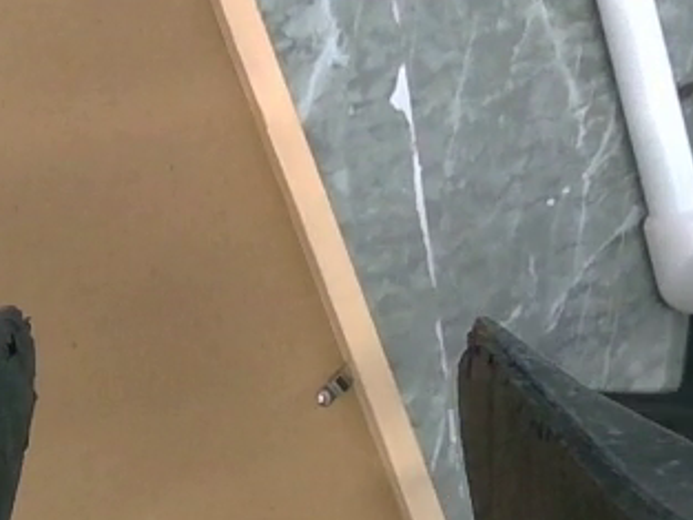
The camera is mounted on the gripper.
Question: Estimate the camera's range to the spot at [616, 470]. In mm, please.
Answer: 89 mm

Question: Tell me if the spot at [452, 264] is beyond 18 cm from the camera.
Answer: yes

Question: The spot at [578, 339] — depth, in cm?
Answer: 46.7 cm

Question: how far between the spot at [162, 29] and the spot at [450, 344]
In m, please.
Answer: 0.187 m

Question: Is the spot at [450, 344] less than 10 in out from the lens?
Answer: no

